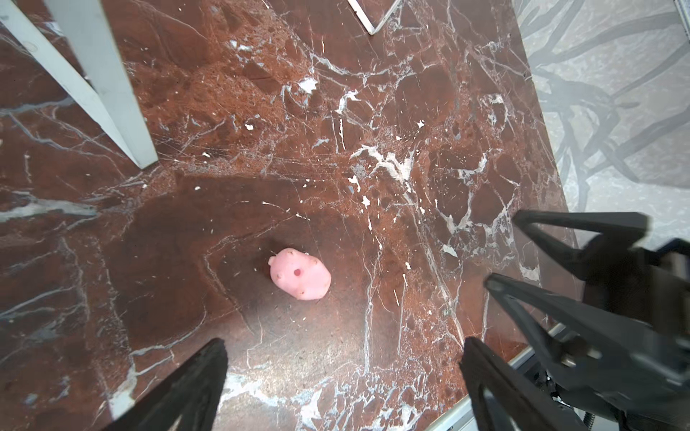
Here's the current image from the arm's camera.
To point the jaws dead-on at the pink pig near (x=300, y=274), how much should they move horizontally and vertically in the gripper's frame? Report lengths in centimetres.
3.0 cm left, 2.9 cm down.
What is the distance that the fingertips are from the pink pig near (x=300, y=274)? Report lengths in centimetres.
9.0 cm.
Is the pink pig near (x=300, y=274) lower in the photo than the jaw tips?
No.
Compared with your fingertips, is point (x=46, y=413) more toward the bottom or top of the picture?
Bottom.
